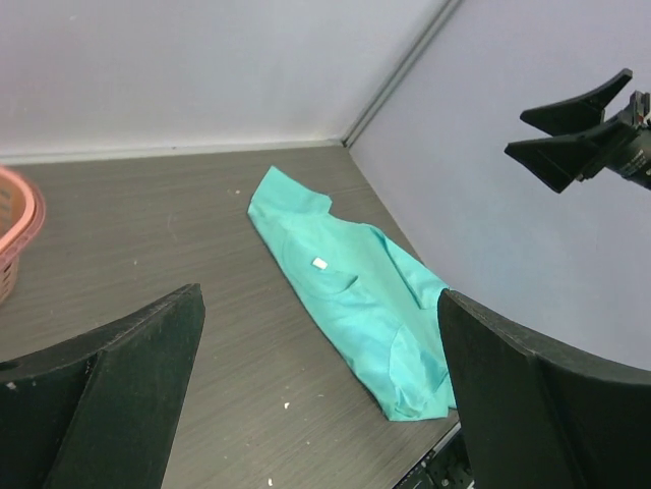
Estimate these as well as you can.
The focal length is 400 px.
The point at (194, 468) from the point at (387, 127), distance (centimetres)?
Roughly 88.1 cm.
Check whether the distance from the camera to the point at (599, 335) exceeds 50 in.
Nope.
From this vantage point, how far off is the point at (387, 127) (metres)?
Roughly 1.062 m.
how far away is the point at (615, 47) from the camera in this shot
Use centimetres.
Roughly 68.7 cm.
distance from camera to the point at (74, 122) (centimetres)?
Roughly 63.9 cm.
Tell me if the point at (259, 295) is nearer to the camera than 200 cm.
Yep.
